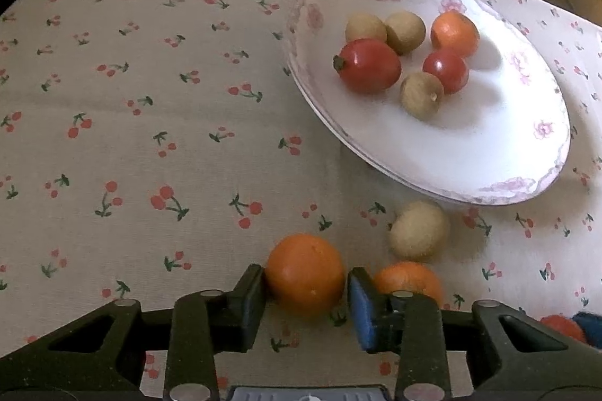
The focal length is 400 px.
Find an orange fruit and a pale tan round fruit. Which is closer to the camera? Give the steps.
Orange fruit: at (306, 275), depth ≈ 14.2 cm
Pale tan round fruit: at (421, 228), depth ≈ 17.4 cm
Comparison: 14.2 < 17.4
Closer to the camera: orange fruit
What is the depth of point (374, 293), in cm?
12.0
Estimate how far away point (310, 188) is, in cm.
19.7
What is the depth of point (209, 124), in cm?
20.2
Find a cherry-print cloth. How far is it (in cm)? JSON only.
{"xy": [129, 139], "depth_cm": 18.9}
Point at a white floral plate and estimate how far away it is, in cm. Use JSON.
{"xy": [494, 144], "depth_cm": 22.5}
